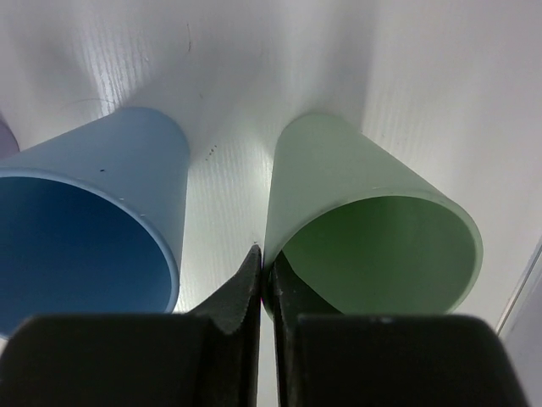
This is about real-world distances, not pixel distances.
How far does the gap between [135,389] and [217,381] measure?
16 millimetres

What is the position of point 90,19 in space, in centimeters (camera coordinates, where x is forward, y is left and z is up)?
(18.6, 10.2, 10.5)

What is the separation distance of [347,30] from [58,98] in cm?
18.5

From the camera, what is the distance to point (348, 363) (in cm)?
3.1

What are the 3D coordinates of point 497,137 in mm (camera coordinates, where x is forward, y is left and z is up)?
(243, -169, 49)

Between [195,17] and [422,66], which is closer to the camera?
[195,17]

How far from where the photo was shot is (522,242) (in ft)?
0.985

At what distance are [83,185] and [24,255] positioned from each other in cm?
7.7

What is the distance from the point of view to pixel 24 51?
0.192 m

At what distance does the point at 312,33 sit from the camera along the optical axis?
198 millimetres

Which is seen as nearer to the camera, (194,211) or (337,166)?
(337,166)

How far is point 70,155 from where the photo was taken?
117mm

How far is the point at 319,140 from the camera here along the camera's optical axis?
16.7cm

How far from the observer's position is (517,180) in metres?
0.264

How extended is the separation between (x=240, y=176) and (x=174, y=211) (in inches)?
4.27

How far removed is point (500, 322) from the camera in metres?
0.362

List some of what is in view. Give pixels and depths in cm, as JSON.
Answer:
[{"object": "blue cup", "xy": [110, 170], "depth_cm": 11.8}, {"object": "green cup", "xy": [339, 170], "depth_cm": 12.7}]

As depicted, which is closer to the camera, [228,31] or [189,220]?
[228,31]
